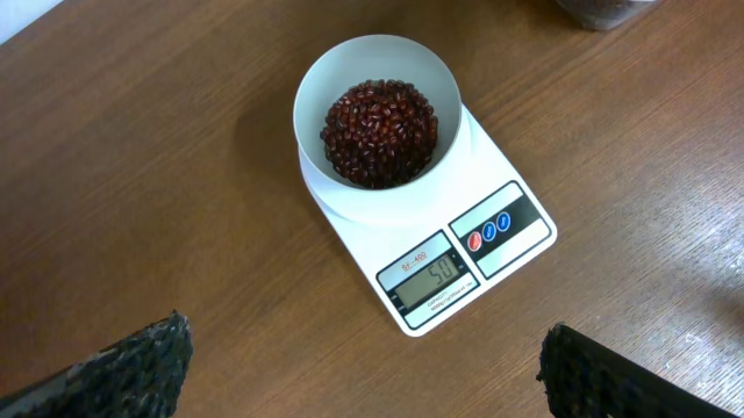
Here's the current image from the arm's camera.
In which direction and by how much should the end effector translate sideways to align with the white scale located at 435,254 (centimetres)?
Right: 5.2cm.
In which direction and by how much should the end effector translate sideways to align with the white bowl located at 376,57 (centimetres)?
Right: 0.3cm.
In this picture, how far from the camera is the white bowl located at 376,57 (centimetres)?
29.4cm.
In the wrist-mounted camera's frame, is an up or a down shift needed to point at the white bowl located at 376,57?
Up.
